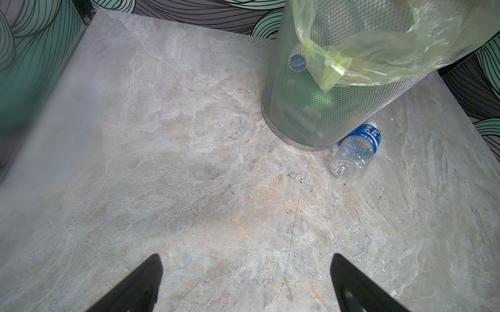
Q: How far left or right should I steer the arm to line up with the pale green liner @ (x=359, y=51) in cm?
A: 12.1 cm to the right
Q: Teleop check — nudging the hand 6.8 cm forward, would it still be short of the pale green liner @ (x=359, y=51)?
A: Yes
